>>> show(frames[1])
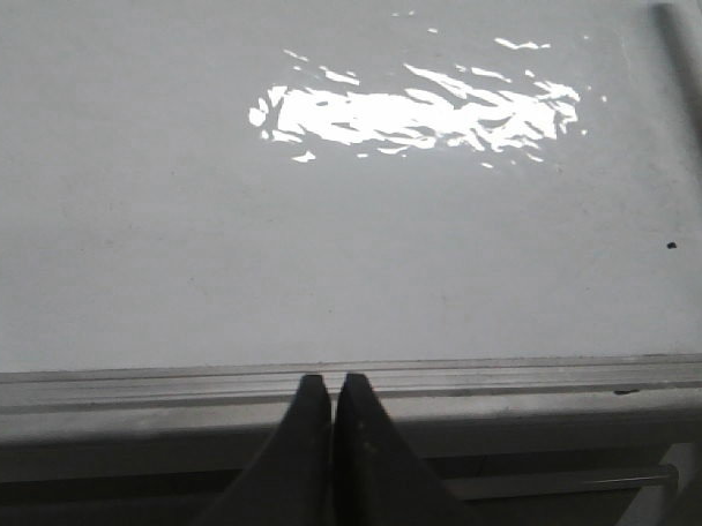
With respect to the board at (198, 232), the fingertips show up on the right side of the frame.
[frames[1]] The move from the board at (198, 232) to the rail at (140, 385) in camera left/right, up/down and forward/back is 0.01 m left, 0.04 m down and 0.01 m back.
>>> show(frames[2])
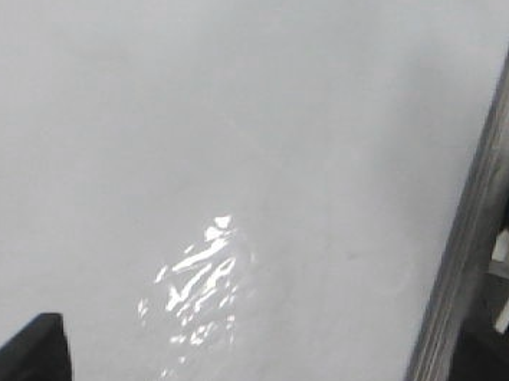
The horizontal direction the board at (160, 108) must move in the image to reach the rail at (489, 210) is right.
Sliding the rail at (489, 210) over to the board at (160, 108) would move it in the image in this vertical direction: up.
